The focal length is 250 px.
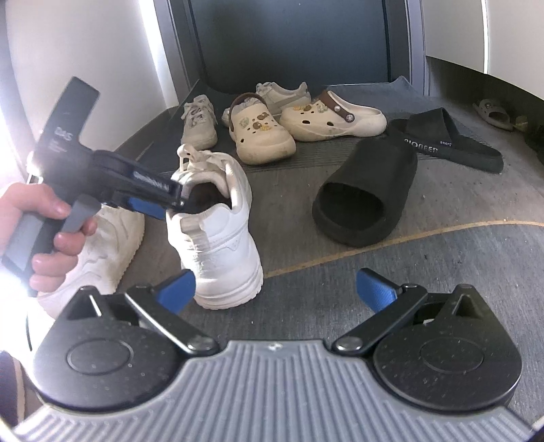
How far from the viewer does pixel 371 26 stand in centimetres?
82.0

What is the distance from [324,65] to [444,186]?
0.833 metres

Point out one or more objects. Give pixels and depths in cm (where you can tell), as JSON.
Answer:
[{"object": "beige sandal", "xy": [492, 112]}, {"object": "dark slipper", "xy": [452, 139], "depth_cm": 41.7}, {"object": "white lace-up sneaker", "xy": [221, 245]}, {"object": "black slide", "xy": [367, 190], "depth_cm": 29.9}]

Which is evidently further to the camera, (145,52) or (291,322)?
(145,52)

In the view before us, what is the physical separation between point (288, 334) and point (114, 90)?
0.833 m

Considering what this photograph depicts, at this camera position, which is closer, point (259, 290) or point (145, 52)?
point (259, 290)

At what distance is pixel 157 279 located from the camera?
0.323 m

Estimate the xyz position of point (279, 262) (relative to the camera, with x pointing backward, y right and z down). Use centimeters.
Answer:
(-32.4, 0.3, 6.0)

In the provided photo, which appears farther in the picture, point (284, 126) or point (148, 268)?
point (284, 126)

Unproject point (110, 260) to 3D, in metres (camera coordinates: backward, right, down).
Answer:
(-0.311, -0.244, 0.066)

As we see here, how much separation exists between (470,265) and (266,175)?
0.388m

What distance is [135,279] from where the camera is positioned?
0.327 metres

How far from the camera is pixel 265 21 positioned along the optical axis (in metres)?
0.849

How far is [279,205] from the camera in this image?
41.4 cm

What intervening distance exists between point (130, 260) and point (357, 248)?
343mm

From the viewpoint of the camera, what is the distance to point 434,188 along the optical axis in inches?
15.34

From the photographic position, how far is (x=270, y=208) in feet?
1.349

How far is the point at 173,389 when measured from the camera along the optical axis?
42 millimetres
